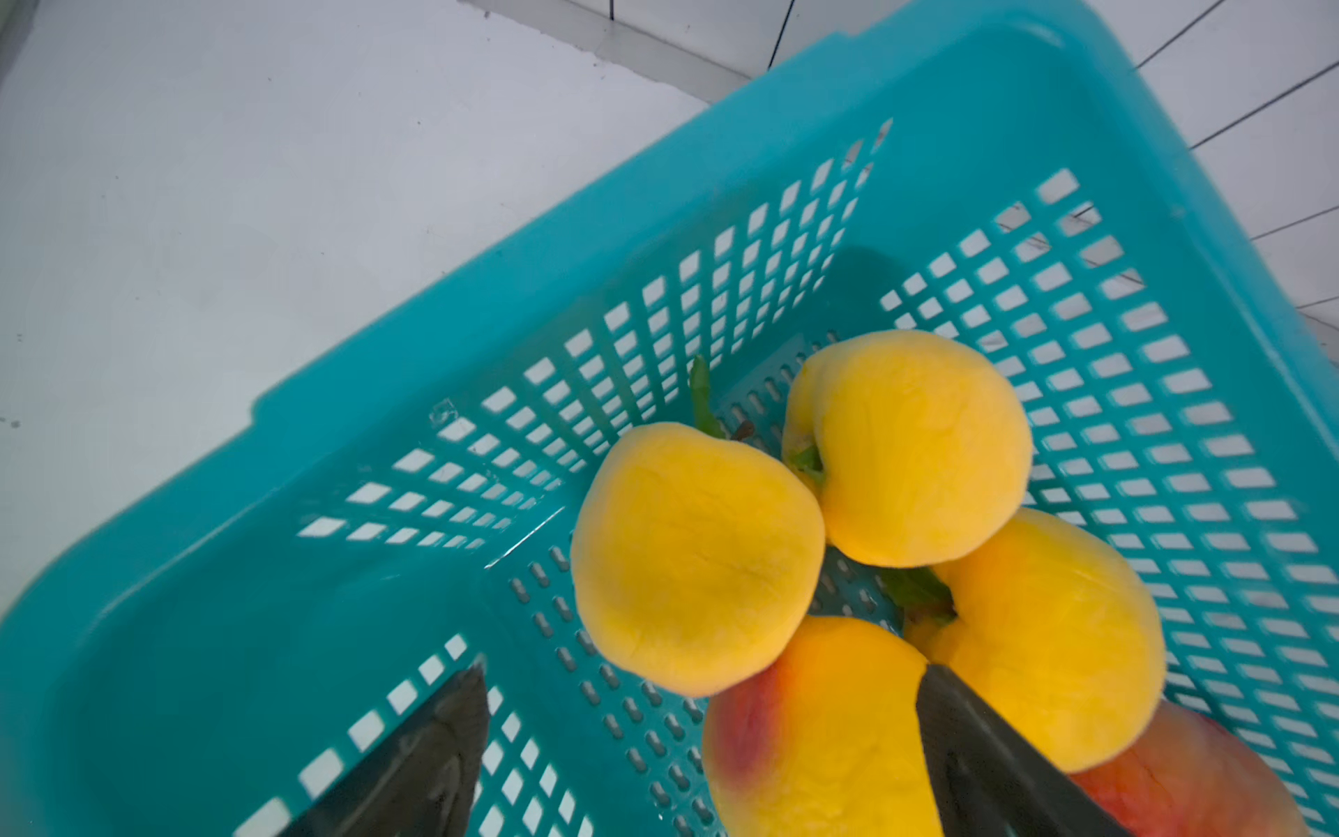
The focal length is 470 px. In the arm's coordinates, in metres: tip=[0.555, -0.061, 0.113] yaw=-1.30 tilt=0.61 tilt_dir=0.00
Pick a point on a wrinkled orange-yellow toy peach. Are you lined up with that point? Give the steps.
Wrinkled orange-yellow toy peach: at (699, 524)
Going straight down, the gripper lands at: (679, 655)
Offset right in the image ≈ 0.006 m
Offset up in the image ≈ 0.028 m
Image right, in the arm's axes = (cos(yaw), sin(yaw)) = (cos(-1.30), sin(-1.30)) = (0.267, -0.964)
Image up, in the arm's axes = (-sin(yaw), cos(yaw)) = (0.964, 0.267)
Move = offset right × image right + offset up × image up = 0.006 × (0.267, -0.964) + 0.028 × (0.964, 0.267) = (0.029, 0.002) m
Goal = tip + move = (0.555, -0.061) + (0.029, 0.002) = (0.584, -0.059) m
Length of the move = √(0.029² + 0.002²) = 0.029 m
Lined up (within 0.02 m)? 0.029 ≥ 0.02, so no
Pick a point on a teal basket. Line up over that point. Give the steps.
Teal basket: at (950, 178)
Going straight down, the gripper lands at: (679, 655)
Offset right in the image ≈ 0.083 m
Offset up in the image ≈ 0.124 m
Image right, in the arm's axes = (cos(yaw), sin(yaw)) = (cos(-1.30), sin(-1.30)) = (0.267, -0.964)
Image up, in the arm's axes = (-sin(yaw), cos(yaw)) = (0.964, 0.267)
Move = offset right × image right + offset up × image up = 0.083 × (0.267, -0.964) + 0.124 × (0.964, 0.267) = (0.142, -0.047) m
Goal = tip + move = (0.555, -0.061) + (0.142, -0.047) = (0.697, -0.108) m
Length of the move = √(0.142² + (-0.047)²) = 0.150 m
Already lined up (within 0.02 m)? 0.150 ≥ 0.02, so no
